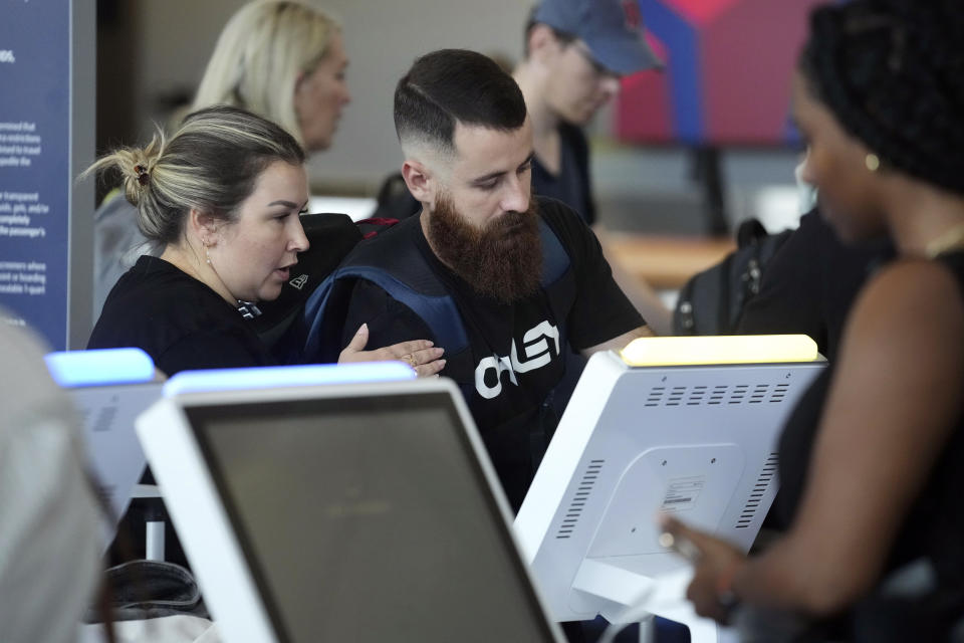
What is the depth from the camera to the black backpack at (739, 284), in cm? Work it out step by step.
Opposite edges: (756, 219), (689, 335)
Real size parallel to the image plane: about 32.2 cm
Size in the image = sqrt((756 - 689)^2 + (335 - 219)^2) = 134 px
Focal length: about 2760 px
Depth = focal length * real size / size in the image = 2760 * 32.2 / 134 = 663.2 cm
